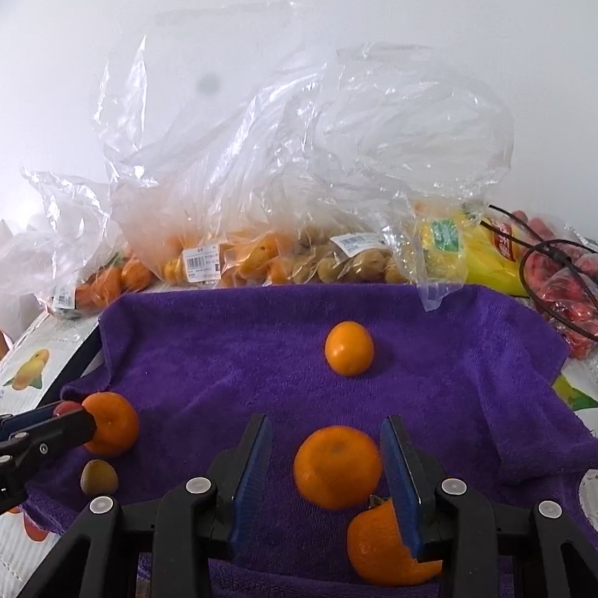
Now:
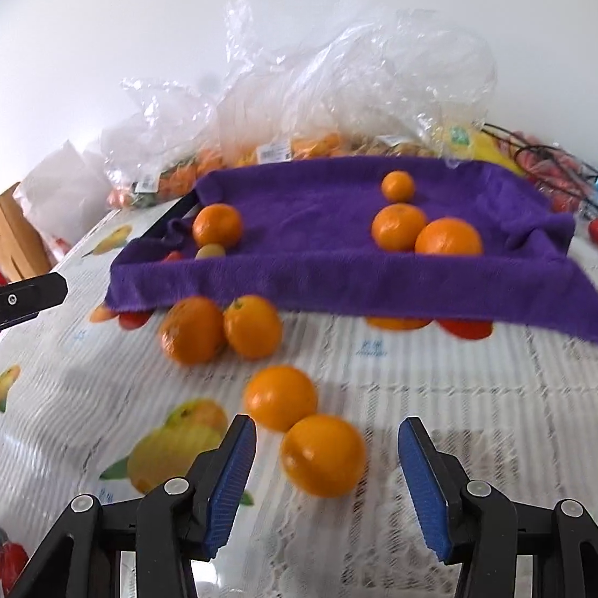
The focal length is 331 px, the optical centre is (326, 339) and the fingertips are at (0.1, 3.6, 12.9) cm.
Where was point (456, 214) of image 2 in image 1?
[431, 393]
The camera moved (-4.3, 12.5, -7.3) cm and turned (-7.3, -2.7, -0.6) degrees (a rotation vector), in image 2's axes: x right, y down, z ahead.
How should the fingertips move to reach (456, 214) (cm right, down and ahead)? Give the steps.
In image 1: (431, 393)
Lens distortion: too large to triangulate
Depth ≈ 27.3 cm
Right of the camera ≈ 12.1 cm
Down from the camera ≈ -11.6 cm
Offset = (right, down, depth) − fingertips = (12.1, -11.6, 27.3) − (0.1, 3.6, 12.9) = (12.0, -15.2, 14.4) cm
Would the fingertips close on that exact spot? no
